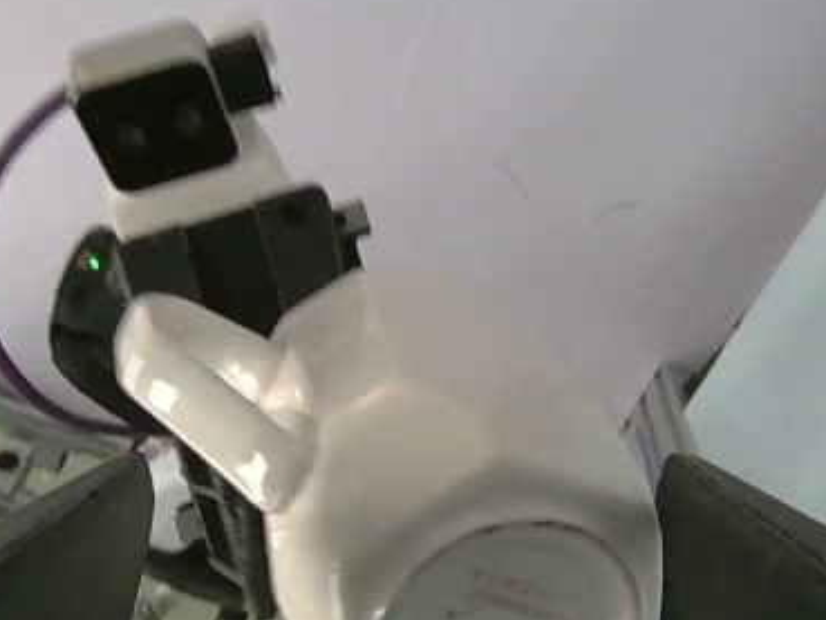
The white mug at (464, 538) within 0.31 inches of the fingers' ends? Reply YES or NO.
NO
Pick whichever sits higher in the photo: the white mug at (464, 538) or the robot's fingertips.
the robot's fingertips
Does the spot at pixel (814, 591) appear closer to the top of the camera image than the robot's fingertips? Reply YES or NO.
NO
